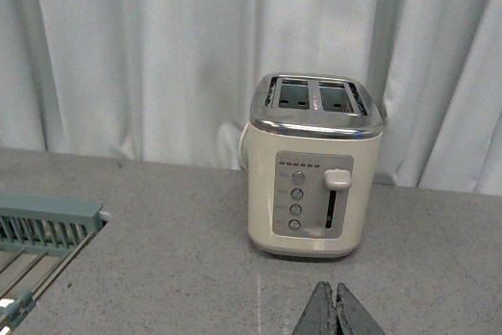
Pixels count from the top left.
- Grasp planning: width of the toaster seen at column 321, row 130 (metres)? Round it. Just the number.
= 0.15
